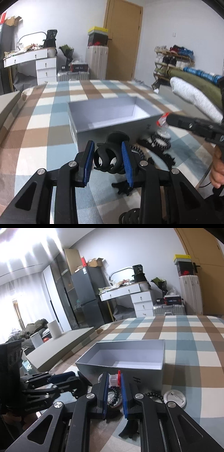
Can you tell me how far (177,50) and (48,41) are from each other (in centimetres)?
193.2

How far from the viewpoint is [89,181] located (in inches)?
5.14

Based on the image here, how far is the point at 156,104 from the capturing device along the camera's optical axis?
434 mm

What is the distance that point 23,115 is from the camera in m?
0.237

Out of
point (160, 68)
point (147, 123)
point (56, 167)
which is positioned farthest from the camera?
point (160, 68)

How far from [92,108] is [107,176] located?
14.8cm

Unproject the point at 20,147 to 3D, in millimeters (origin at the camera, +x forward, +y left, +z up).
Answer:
(147, 185, -69)

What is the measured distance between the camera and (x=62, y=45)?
4.707 feet

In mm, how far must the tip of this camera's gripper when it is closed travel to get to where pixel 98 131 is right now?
26

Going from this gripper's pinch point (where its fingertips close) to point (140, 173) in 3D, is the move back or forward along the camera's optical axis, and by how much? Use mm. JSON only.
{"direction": "back", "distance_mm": 57}

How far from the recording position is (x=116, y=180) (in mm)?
139

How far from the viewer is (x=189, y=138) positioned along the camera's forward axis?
0.251m

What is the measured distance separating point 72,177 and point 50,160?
116 mm

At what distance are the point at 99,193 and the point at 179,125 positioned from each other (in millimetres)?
149

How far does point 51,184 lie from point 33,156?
0.420ft

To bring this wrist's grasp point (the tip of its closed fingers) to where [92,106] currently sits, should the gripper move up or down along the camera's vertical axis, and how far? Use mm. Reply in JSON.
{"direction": "up", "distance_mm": 55}

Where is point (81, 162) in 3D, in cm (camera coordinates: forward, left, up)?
(7.9, 2.5, -4.2)

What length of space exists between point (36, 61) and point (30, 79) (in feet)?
1.461

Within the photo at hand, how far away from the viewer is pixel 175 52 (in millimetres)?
1164

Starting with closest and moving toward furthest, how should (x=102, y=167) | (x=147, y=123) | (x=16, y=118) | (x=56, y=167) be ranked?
1. (x=102, y=167)
2. (x=56, y=167)
3. (x=147, y=123)
4. (x=16, y=118)

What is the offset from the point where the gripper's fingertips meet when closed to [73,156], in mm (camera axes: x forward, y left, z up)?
(37, 61, -36)

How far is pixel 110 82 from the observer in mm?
626

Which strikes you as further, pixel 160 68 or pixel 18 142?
pixel 160 68

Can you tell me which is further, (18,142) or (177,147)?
(177,147)

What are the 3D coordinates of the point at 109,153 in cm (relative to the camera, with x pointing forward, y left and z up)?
(12.1, 0.2, -5.0)

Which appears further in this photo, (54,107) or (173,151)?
(54,107)

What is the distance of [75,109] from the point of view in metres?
0.215
